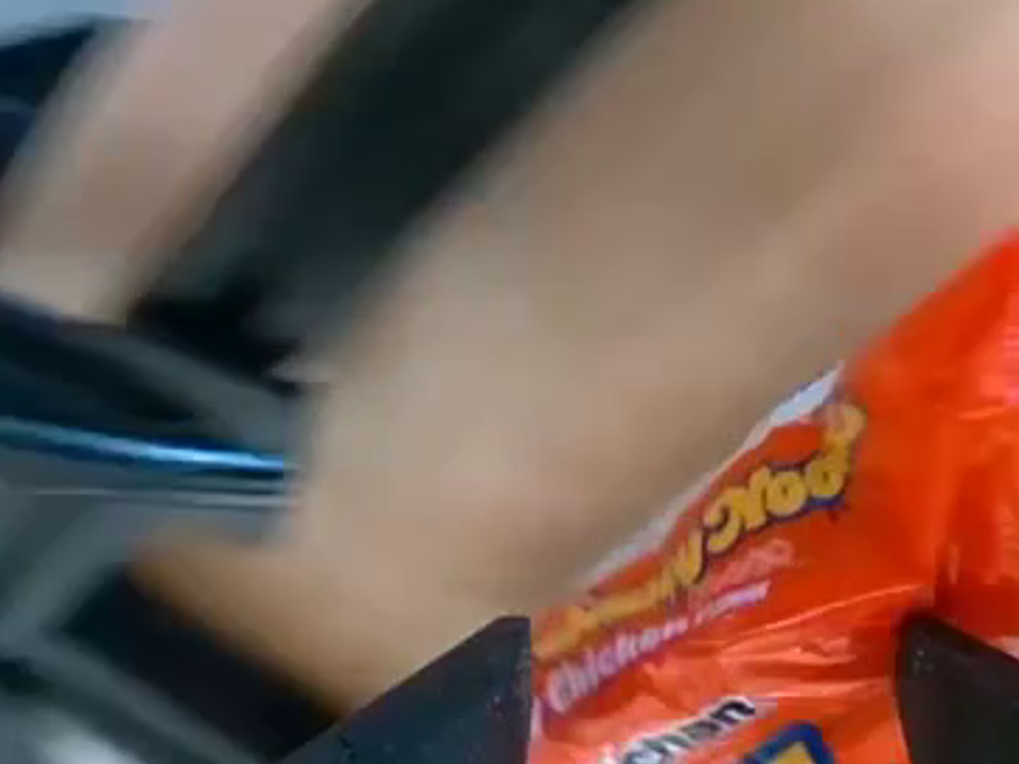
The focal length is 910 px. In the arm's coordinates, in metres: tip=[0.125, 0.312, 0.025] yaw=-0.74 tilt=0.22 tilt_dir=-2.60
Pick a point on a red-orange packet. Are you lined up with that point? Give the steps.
Red-orange packet: pixel (919, 484)
Where the gripper would land: (712, 650)
Gap right in the image ≈ 0.021 m
Gap up in the image ≈ 0.023 m
Image right, in the arm's axes = (cos(yaw), sin(yaw)) = (cos(-0.74), sin(-0.74)) = (0.738, -0.674)
Image up, in the arm's axes = (-sin(yaw), cos(yaw)) = (0.674, 0.738)
Move = gap right × image right + gap up × image up = 0.021 × (0.738, -0.674) + 0.023 × (0.674, 0.738) = (0.031, 0.003) m
Target = tip + move = (0.125, 0.312) + (0.031, 0.003) = (0.156, 0.315) m
Distance to move = √(0.031² + 0.003²) = 0.031 m
Lined up (within 0.02 m)? 0.031 ≥ 0.02, so no
